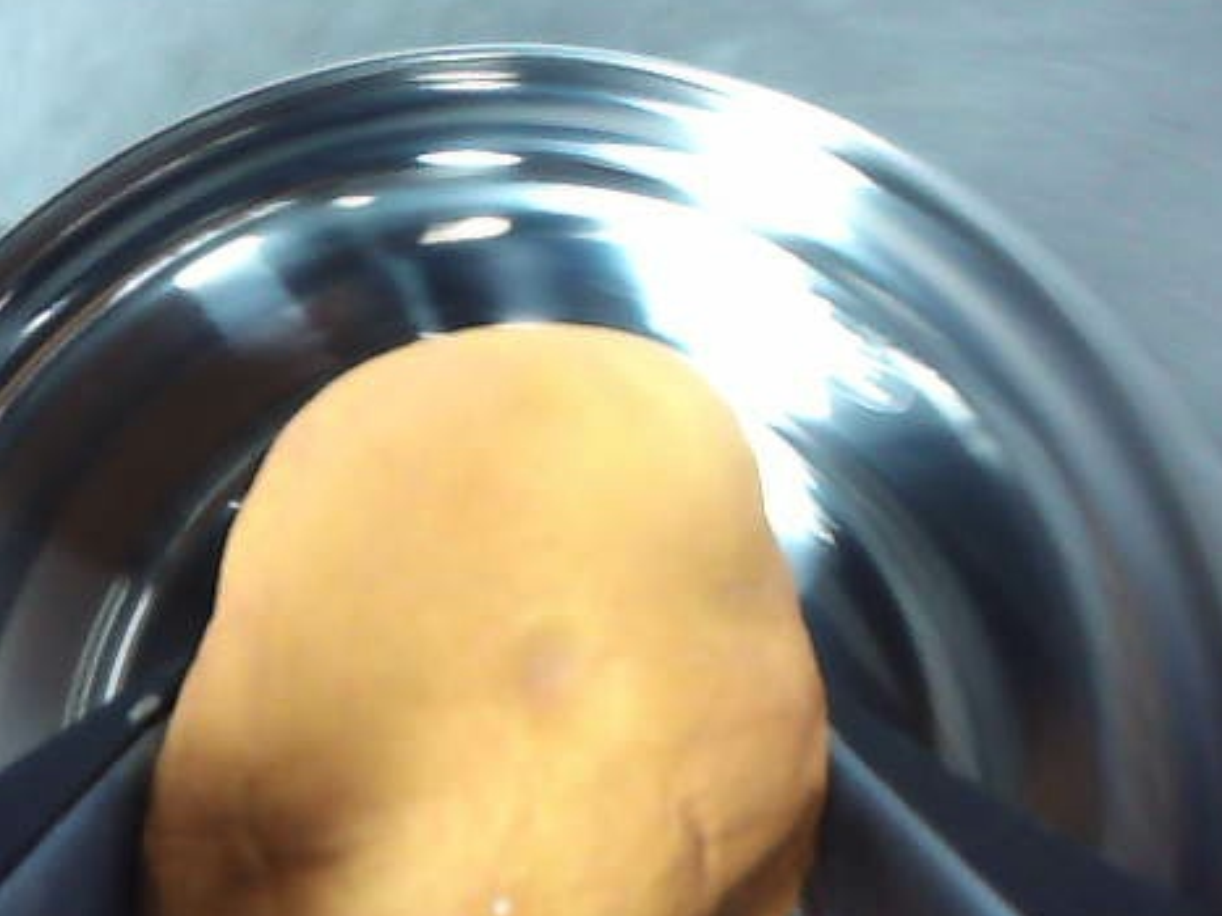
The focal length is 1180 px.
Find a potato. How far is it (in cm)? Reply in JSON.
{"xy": [495, 744], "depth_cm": 8.7}
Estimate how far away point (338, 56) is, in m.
0.398
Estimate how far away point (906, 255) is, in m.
0.188
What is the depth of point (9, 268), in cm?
21.4
